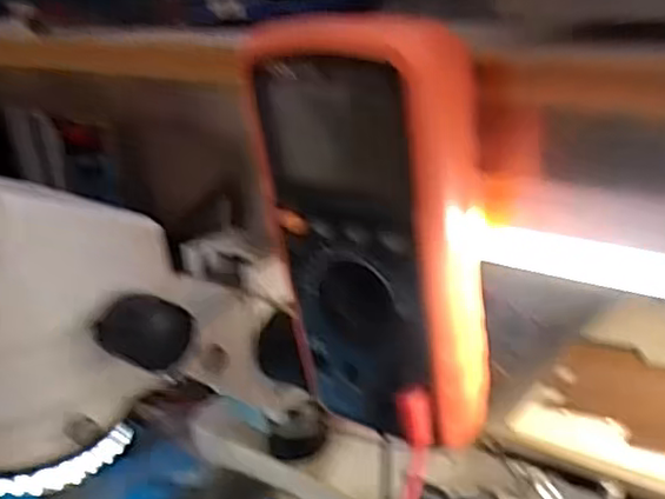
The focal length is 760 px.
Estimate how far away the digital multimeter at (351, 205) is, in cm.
31.7
